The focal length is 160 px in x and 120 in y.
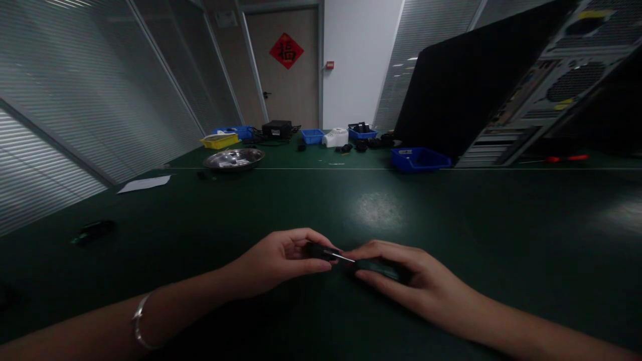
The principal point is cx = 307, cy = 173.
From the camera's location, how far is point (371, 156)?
2.057 ft

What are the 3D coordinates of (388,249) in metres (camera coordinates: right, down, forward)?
(0.089, 0.111, 0.172)

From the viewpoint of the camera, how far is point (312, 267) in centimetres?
17.9

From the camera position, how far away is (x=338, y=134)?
0.687 metres

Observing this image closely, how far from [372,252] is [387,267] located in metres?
0.033

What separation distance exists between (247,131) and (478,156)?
0.989 meters

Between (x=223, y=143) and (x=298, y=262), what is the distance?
2.556 ft

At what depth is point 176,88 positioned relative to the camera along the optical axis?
175.2 centimetres

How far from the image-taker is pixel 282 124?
0.840 m

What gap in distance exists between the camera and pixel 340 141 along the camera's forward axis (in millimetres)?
690

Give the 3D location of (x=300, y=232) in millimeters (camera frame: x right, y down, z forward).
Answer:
(-11, 106, 210)

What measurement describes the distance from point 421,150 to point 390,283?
0.519 metres

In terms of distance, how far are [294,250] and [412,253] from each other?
146 millimetres

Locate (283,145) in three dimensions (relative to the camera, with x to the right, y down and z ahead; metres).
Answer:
(-0.120, -0.187, 0.763)

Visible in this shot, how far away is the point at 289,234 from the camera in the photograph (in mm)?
205

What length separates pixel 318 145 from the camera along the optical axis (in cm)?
73.4

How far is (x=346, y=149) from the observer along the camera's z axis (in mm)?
640
